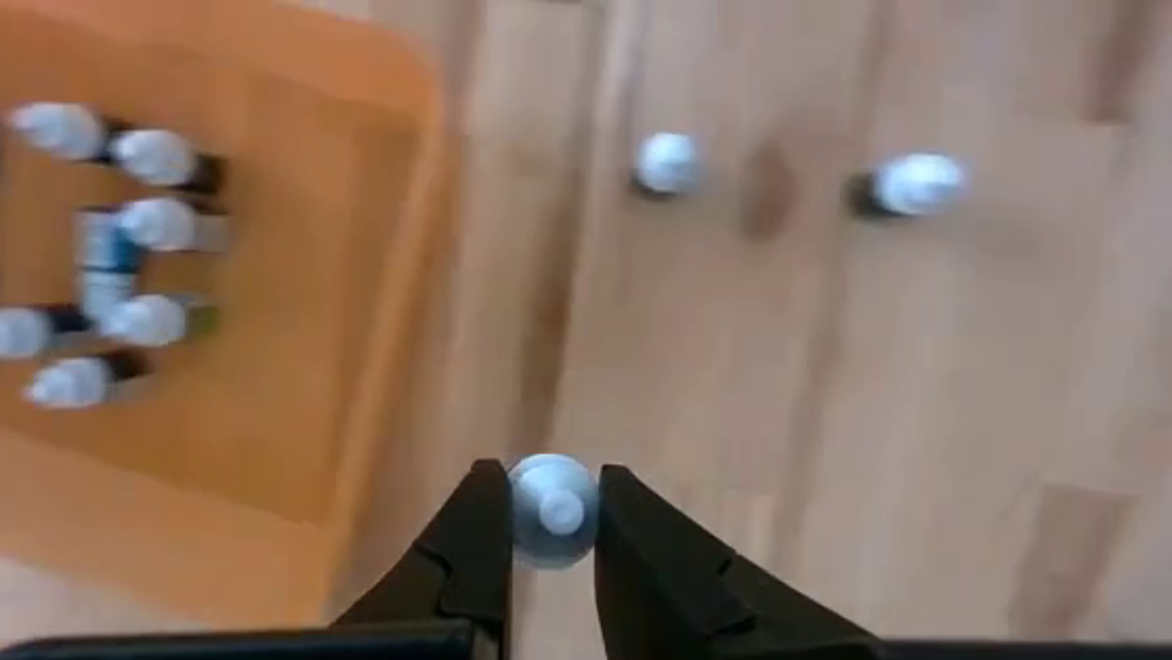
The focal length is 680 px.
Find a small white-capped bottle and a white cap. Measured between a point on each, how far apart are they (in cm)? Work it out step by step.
Small white-capped bottle: pixel (164, 223), depth ≈ 21.9 cm
White cap: pixel (664, 165), depth ≈ 21.0 cm
Offset across the image ≈ 16.0 cm
Depth offset = 21.9 - 21.0 = 0.9 cm
Total distance = √(offset across the image² + depth offset²) = √(16.0² + 0.9²) = 16.0 cm
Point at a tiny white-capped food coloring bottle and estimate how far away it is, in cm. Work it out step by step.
Location: (72, 133)
Edges: (55, 156), (78, 104)
Apparent size = √((78 - 55)² + (156 - 104)²) = 57 px
Physical size ≈ 1.9 cm
Depth = focal length × physical size / apparent size = 680 × 1.9 / 57 = 22.7 cm
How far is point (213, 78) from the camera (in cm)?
25.1
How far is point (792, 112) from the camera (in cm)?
23.9
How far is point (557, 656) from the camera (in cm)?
27.9
